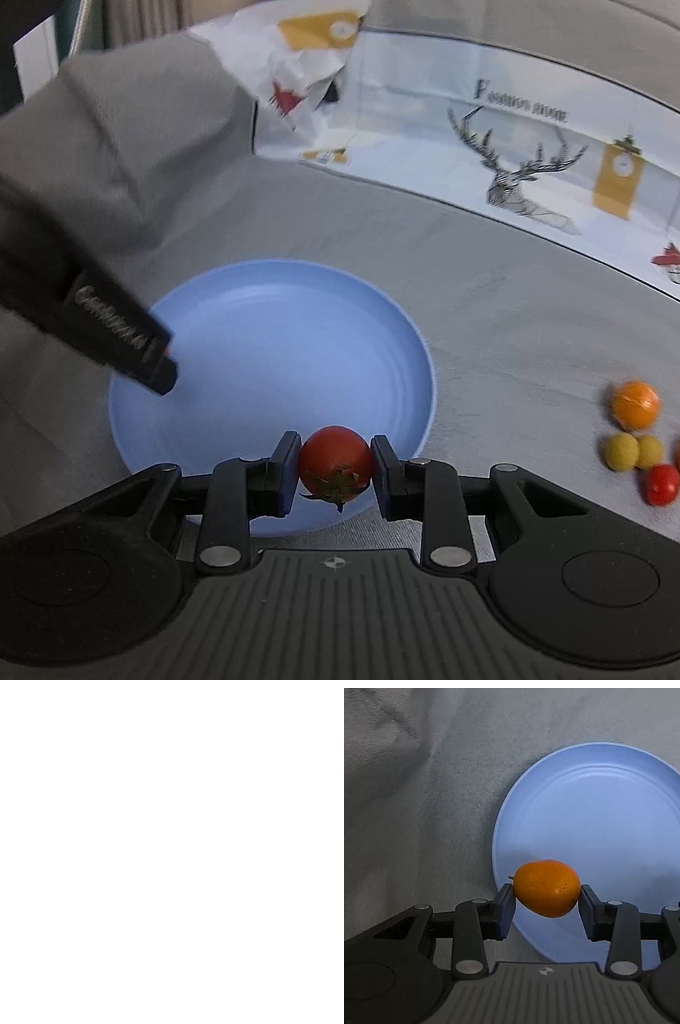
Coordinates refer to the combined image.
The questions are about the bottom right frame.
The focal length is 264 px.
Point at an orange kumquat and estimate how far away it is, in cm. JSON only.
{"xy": [547, 888], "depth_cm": 13.6}
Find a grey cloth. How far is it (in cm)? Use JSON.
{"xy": [414, 802], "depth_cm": 21.3}
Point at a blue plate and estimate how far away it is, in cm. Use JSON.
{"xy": [605, 817], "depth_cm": 21.4}
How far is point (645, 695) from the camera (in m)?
0.276
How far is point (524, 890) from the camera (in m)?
0.138
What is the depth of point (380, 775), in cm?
16.5
